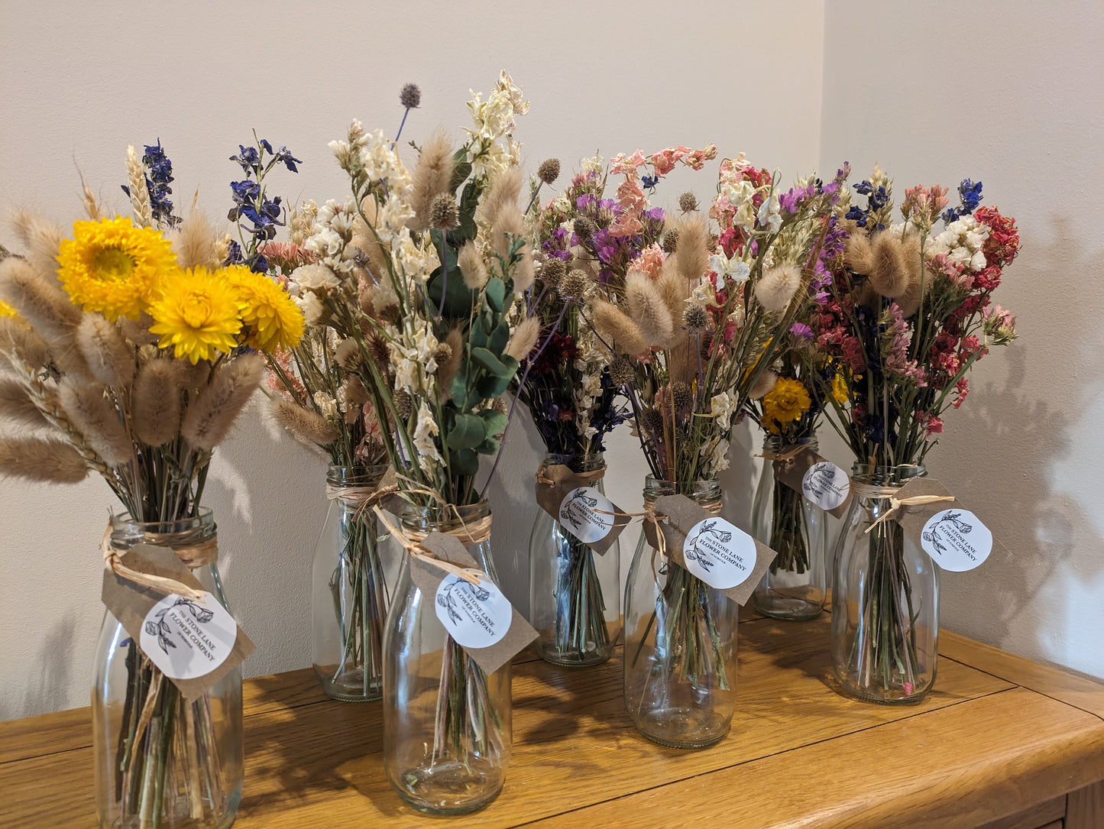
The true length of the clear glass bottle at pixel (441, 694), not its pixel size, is 14 centimeters.
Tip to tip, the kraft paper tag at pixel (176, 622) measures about 7 centimeters.
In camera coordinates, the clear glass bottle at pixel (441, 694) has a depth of 47 centimeters.
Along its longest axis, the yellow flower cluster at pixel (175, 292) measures 10 centimeters.
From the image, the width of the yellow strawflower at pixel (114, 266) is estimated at 5 centimeters.
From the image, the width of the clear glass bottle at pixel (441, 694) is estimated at 6 centimeters.
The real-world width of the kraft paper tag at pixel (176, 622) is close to 4 centimeters.
